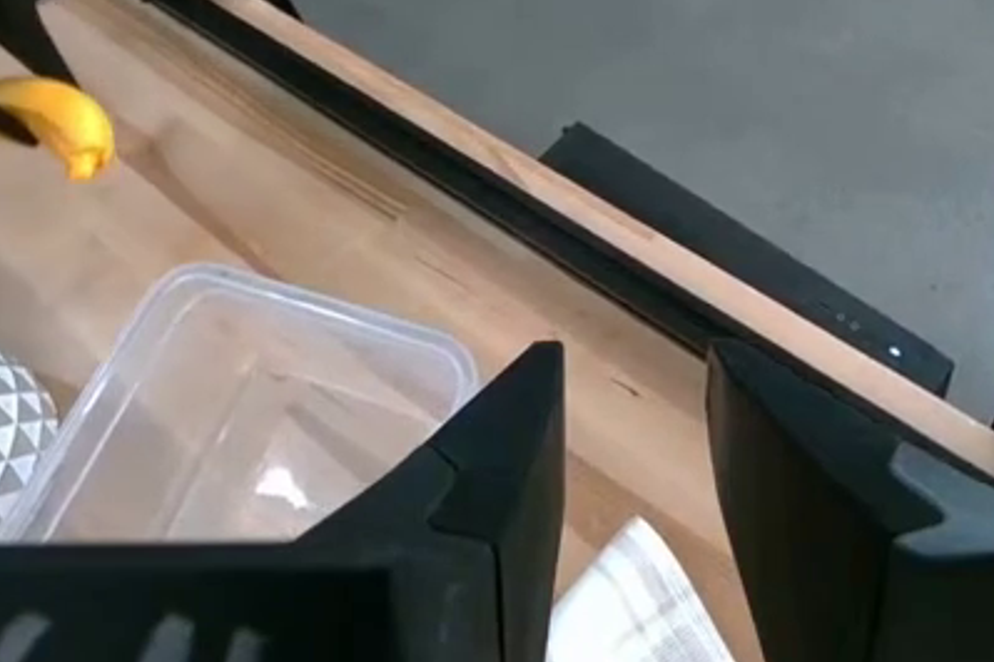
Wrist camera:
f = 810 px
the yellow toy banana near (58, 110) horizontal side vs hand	left
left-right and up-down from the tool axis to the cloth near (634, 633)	right: 1.4 centimeters, down: 19.4 centimeters
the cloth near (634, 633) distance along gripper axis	13.8 centimeters
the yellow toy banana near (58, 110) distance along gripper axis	27.6 centimeters
